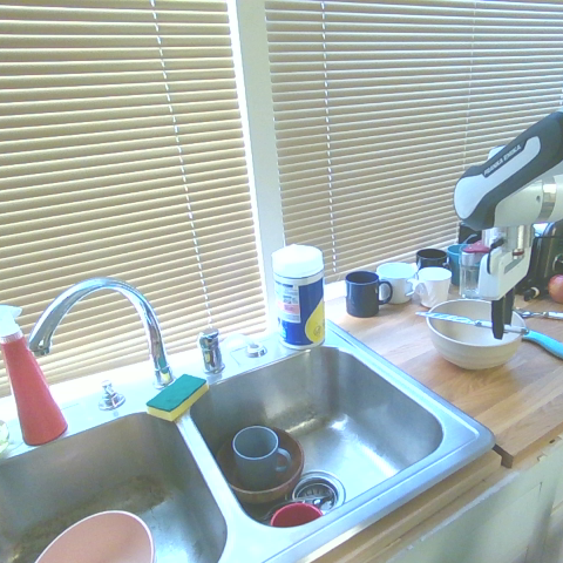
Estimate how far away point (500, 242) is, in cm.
80.9
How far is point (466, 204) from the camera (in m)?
0.707
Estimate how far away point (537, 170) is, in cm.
57.2
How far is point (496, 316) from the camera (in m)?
0.854
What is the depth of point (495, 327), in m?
0.866
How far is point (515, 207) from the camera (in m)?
0.694
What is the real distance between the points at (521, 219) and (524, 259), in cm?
21.4
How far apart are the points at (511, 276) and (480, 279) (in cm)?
8.7
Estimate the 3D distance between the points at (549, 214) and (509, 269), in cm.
14.3
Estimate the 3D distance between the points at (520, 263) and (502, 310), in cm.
10.3
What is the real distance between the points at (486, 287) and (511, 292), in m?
0.128
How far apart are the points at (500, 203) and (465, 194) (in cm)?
5.7
